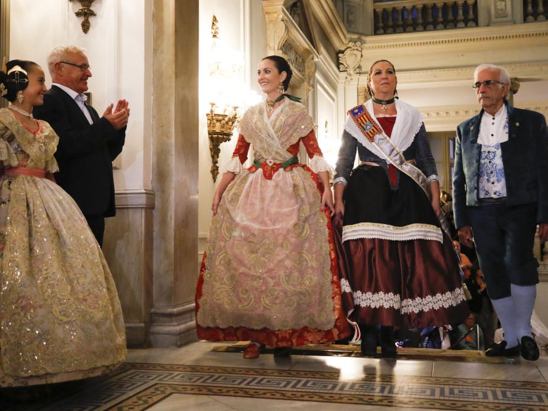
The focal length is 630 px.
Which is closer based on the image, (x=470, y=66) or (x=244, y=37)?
(x=244, y=37)

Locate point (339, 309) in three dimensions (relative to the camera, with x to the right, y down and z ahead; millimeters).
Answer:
(325, 514, 3088)

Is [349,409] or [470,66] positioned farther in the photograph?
[470,66]

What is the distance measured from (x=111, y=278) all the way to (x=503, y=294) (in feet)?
6.50

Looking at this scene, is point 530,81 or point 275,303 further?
point 530,81

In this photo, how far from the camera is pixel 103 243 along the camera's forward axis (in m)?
3.74

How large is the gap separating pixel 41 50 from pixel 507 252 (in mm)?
3012

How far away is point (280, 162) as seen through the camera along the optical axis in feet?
11.0

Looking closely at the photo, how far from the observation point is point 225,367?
119 inches

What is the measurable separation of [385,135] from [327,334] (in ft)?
3.51

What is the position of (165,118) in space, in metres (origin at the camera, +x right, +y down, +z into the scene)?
(-0.66, -0.53, 3.79)

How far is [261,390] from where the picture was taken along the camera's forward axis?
2.55 metres

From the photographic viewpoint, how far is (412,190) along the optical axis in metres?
3.22

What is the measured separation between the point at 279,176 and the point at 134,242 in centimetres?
100

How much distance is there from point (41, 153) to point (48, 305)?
2.18 feet

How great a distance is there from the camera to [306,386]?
262 cm

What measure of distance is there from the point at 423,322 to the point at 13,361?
1871 millimetres

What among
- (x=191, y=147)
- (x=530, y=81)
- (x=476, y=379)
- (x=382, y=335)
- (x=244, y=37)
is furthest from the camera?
(x=530, y=81)

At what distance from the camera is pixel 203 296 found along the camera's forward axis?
3.31 m

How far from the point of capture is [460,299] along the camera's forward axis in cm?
315

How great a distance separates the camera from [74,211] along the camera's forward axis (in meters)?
2.61

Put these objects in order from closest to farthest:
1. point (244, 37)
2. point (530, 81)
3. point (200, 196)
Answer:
point (200, 196), point (244, 37), point (530, 81)

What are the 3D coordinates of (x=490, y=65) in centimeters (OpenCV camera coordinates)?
(117, -75, 339)
